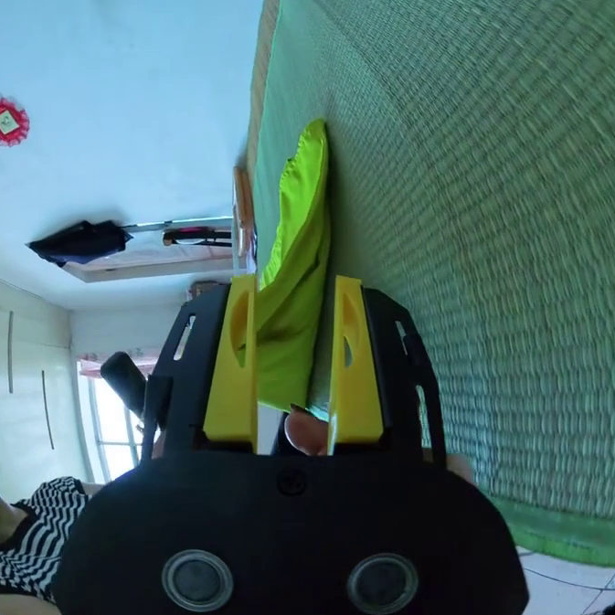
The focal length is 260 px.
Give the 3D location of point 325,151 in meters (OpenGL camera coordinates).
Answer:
(0.029, 0.231, -0.338)

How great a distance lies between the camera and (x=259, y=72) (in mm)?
809

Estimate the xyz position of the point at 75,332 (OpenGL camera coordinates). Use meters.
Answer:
(-4.766, -0.613, -3.990)

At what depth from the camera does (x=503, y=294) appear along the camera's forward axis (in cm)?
13.1

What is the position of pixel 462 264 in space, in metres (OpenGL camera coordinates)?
(0.110, 0.028, -0.161)

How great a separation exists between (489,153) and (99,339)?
590.7 cm

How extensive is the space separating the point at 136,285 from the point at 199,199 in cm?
244.9

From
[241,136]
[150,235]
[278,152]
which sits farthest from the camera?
[150,235]

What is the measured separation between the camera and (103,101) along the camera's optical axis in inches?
32.85

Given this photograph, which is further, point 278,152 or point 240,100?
point 240,100

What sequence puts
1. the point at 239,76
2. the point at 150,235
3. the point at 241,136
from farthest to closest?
the point at 150,235 > the point at 241,136 > the point at 239,76

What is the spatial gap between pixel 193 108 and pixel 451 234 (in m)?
1.611

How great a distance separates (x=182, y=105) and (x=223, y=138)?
368 millimetres

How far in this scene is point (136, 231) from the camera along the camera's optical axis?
2.131 metres

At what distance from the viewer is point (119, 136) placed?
1109 mm

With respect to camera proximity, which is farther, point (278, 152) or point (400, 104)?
point (278, 152)

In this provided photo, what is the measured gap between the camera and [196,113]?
114.8cm

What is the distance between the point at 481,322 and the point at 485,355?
0.023 m

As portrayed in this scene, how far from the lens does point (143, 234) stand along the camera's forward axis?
221.9cm

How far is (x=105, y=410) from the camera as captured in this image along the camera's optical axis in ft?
13.989

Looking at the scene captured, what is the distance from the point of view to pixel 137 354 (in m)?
4.286

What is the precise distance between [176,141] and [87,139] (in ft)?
2.025

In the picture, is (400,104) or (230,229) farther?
(230,229)
